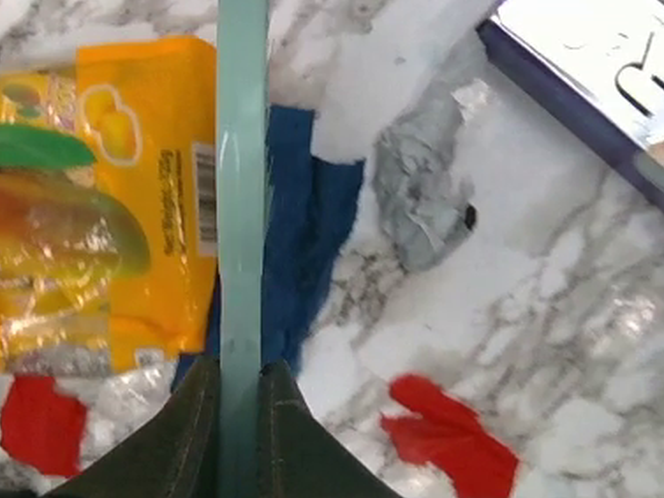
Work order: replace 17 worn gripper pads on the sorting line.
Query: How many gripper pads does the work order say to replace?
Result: 17 gripper pads
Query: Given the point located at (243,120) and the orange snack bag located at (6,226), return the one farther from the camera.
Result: orange snack bag
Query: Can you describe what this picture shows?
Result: A pale green stick-like tool extends over a marbled surface scattered with an orange snack bag, red, blue and grey scraps, and part of a box in the corner.
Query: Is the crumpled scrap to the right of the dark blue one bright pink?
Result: No, it's grey.
